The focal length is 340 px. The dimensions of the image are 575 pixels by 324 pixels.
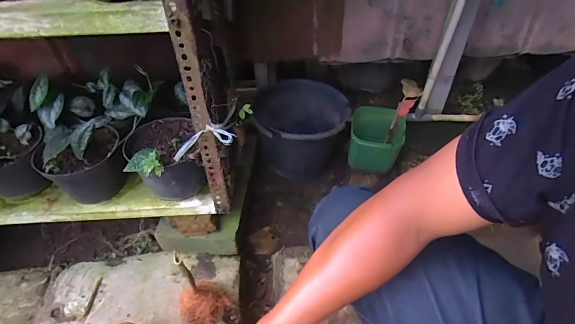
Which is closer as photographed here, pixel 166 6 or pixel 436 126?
pixel 166 6

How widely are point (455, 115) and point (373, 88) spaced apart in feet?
0.990

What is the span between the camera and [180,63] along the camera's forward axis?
1.762ft

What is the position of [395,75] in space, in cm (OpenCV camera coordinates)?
(38.7, -31.2, 123.0)

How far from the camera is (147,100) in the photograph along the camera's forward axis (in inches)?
29.80

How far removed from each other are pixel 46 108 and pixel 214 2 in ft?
1.588

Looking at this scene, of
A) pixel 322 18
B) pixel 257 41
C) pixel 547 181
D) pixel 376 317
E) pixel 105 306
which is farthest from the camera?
pixel 257 41

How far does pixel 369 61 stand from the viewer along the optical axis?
3.679ft

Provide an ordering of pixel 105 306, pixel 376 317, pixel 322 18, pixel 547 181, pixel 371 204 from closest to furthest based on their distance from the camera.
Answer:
pixel 547 181 < pixel 371 204 < pixel 376 317 < pixel 105 306 < pixel 322 18

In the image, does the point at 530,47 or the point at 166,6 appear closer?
the point at 166,6

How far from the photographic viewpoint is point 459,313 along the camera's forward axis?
0.437 meters

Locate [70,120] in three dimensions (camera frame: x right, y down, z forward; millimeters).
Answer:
(-523, -101, 826)

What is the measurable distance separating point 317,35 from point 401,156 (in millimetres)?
451

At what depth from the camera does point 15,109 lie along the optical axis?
2.894 ft

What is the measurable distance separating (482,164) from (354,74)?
0.918m

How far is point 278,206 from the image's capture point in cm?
106.5

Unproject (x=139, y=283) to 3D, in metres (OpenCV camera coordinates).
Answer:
(-0.357, 0.294, 0.826)

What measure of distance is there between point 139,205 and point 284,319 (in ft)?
1.720

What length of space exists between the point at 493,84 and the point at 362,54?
552mm

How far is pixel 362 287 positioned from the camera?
399 mm

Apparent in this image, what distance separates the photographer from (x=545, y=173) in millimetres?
268

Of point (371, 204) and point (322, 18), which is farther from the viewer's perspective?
point (322, 18)

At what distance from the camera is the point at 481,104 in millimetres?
1298
